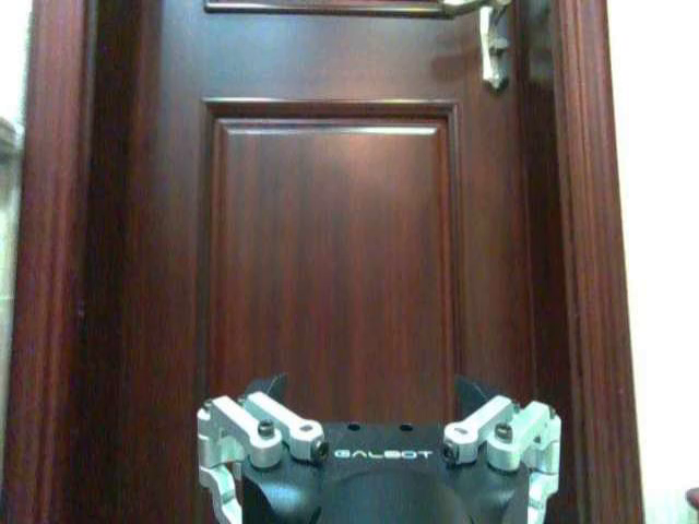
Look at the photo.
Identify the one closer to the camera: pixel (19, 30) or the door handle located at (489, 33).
pixel (19, 30)
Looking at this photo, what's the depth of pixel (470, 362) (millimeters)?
596
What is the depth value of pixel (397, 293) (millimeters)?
604
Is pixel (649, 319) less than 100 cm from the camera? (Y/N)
Y
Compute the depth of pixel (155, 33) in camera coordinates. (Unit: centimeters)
62.8
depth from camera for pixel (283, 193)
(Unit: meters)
0.610
